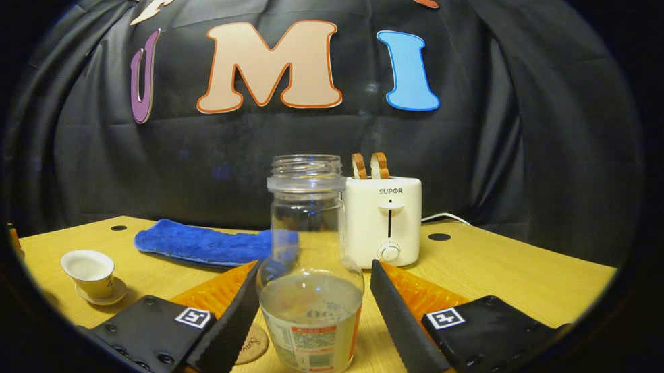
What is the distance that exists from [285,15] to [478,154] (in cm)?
77.9

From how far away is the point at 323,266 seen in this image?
4.09 inches

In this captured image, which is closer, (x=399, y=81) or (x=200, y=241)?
(x=200, y=241)

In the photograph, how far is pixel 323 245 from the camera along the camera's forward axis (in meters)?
0.10

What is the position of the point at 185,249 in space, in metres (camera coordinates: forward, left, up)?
(0.307, 0.259, -0.135)

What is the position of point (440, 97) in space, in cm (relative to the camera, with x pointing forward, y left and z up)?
(52.3, -32.1, 28.8)

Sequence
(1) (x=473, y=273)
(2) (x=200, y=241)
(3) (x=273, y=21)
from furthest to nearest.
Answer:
1. (3) (x=273, y=21)
2. (2) (x=200, y=241)
3. (1) (x=473, y=273)

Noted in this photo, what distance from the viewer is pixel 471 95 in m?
0.52

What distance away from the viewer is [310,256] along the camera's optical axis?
10.2cm

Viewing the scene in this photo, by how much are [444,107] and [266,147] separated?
1.687 feet

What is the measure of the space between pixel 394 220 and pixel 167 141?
0.63m

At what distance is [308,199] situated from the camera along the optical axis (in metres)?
0.10

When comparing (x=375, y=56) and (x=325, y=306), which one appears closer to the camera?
(x=325, y=306)

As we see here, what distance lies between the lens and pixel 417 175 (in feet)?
1.81

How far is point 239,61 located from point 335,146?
37.6 cm

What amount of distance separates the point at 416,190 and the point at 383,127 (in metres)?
0.28

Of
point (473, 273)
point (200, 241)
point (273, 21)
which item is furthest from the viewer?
point (273, 21)

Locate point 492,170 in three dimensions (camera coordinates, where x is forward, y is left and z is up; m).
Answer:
(0.557, -0.520, 0.048)

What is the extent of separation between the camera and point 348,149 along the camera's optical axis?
53.4 centimetres

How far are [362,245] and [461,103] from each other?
0.55m

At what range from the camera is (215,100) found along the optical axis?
46.7cm

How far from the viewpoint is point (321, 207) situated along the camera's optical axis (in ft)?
0.33
